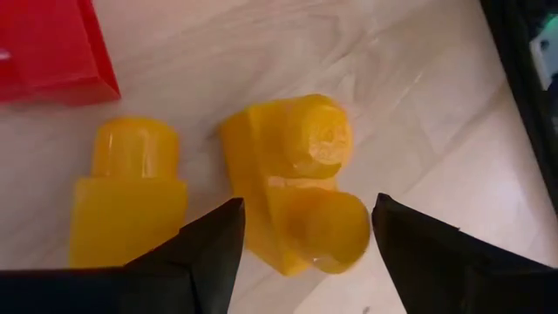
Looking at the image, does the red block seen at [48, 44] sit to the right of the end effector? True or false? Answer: False
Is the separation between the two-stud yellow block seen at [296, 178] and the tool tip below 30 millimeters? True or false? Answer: True
